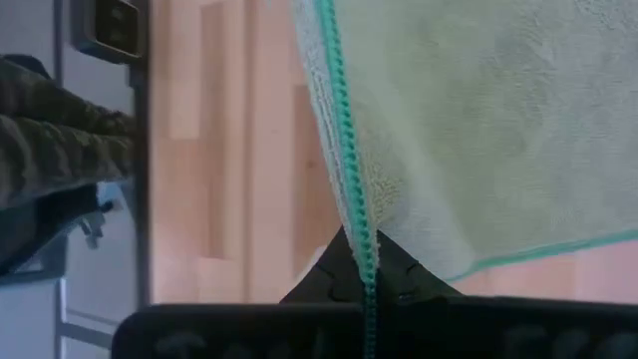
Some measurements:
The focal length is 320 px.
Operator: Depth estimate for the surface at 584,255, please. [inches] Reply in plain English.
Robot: The z-distance from the camera to the surface at 584,255 is 7.2 in.
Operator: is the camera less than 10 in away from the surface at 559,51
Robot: Yes
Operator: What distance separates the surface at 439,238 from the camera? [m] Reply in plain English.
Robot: Along the camera's viewing axis, the surface at 439,238 is 0.195 m out.
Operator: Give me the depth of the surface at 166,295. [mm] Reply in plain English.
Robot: Looking through the camera, the surface at 166,295 is about 290 mm away.
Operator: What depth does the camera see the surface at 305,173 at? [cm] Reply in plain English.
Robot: The z-distance from the camera to the surface at 305,173 is 24.1 cm.
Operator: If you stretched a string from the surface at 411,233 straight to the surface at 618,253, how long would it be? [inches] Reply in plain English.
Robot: Going straight from the surface at 411,233 to the surface at 618,253 covers 4.4 in.
